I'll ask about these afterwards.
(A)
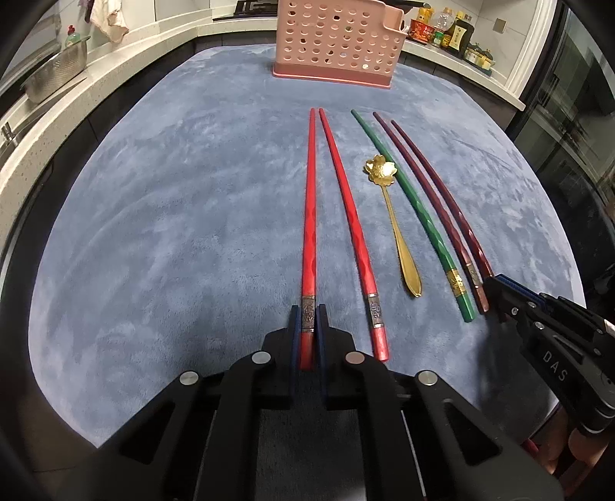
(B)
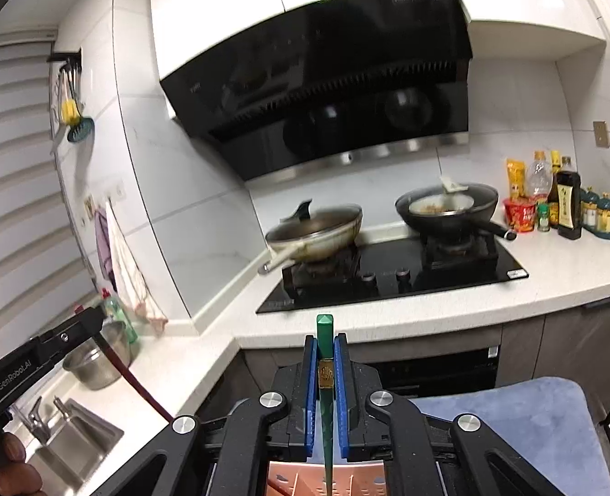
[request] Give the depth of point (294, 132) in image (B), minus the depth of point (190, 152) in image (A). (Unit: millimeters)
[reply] 752 mm.
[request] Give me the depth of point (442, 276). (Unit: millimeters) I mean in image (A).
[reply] Around 147 mm.
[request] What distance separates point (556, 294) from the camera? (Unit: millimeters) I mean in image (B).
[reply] Around 434 mm.
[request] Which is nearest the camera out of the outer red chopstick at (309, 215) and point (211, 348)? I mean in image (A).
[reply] Point (211, 348).
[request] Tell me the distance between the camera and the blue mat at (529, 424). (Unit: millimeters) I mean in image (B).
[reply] Around 262 mm.
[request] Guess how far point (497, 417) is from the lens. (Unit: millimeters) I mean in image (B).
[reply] Around 307 mm.
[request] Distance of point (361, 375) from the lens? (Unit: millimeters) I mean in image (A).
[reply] Around 67 mm.
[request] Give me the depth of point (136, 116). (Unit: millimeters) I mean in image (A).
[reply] Around 210 mm.
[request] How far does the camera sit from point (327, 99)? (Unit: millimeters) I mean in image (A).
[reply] Around 246 mm.
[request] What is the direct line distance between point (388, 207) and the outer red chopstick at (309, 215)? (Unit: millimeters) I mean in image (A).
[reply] Around 62 mm.
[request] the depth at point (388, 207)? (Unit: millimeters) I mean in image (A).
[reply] Around 171 mm.
